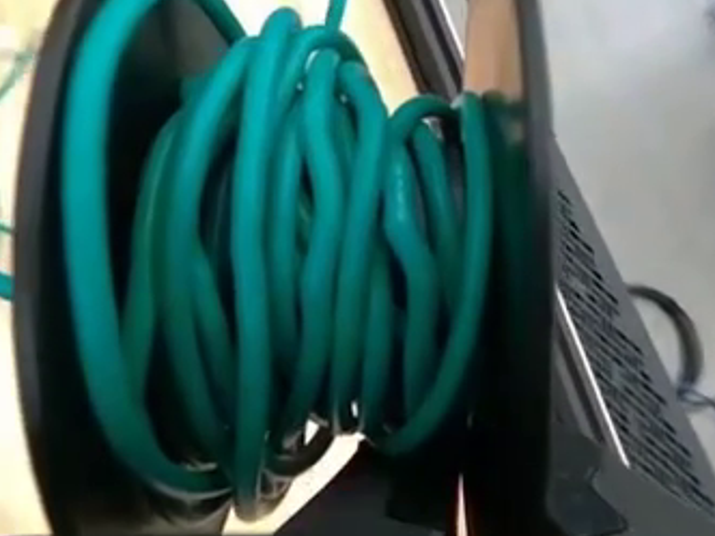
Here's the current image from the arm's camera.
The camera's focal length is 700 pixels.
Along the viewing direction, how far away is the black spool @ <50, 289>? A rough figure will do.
The black spool @ <50, 289> sits about 7 cm away.

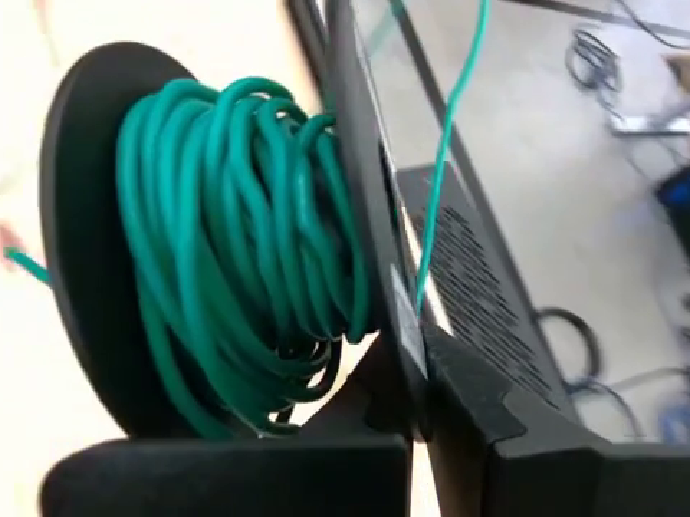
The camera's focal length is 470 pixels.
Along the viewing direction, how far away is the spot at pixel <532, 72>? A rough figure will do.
The spot at pixel <532, 72> sits about 195 cm away.

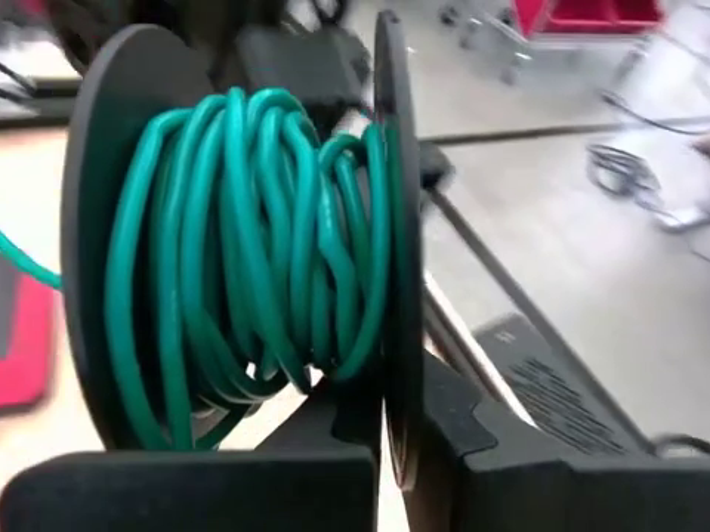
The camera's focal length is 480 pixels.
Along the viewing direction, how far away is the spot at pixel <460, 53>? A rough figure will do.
The spot at pixel <460, 53> sits about 291 cm away.

